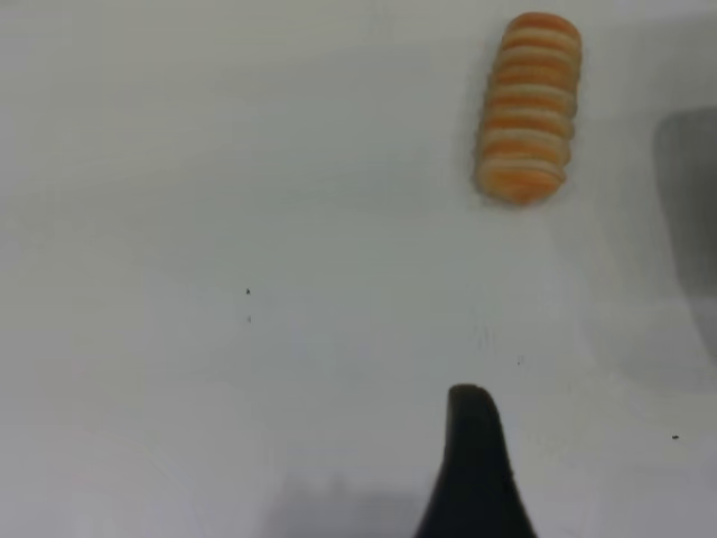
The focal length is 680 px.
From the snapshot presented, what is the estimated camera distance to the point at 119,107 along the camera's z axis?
52.9 centimetres

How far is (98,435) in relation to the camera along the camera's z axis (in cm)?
45.5

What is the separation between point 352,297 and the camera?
1.568ft

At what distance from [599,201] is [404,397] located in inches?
7.84

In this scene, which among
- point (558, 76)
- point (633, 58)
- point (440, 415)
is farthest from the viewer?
point (633, 58)

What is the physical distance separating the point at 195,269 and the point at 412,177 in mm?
170

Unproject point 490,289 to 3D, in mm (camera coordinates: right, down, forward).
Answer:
(86, 9, 476)

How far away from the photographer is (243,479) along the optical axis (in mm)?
443

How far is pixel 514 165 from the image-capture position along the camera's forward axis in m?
0.467

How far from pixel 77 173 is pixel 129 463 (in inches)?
8.55

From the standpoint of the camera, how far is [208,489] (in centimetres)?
44.2

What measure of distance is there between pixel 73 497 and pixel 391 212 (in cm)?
28.4

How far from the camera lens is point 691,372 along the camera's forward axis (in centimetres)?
45.5

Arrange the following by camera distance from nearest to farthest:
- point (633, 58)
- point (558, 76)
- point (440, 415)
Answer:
point (440, 415) < point (558, 76) < point (633, 58)

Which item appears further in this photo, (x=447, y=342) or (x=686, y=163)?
(x=686, y=163)

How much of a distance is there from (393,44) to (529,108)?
0.128m

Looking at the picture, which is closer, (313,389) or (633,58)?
(313,389)

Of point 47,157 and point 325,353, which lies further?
point 47,157

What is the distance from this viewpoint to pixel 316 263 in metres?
0.486

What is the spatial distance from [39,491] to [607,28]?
525mm

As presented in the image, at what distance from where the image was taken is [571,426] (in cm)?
44.6

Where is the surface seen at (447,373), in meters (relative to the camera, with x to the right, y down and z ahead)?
(0.055, 0.065, 0.459)

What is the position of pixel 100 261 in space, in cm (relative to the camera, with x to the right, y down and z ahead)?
(-18.9, -1.1, 49.2)
